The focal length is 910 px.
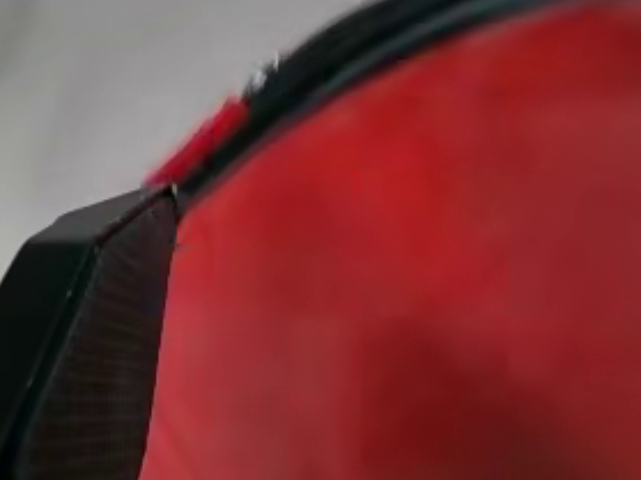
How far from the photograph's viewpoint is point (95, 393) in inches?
3.01

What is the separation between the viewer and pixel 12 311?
0.073 m

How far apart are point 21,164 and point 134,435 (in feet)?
0.405

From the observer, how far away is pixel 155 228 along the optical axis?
97mm

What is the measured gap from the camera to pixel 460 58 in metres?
0.159

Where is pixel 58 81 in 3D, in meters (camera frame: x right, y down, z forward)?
(-0.060, -0.036, 0.207)

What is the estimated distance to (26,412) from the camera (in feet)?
0.214

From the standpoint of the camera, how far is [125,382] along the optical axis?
8.5 cm

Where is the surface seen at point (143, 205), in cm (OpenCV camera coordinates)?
(-1.8, -0.4, 9.4)

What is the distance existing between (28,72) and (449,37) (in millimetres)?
105

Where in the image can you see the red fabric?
(499, 343)

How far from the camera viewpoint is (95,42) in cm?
21.1

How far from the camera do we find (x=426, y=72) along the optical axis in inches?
6.24
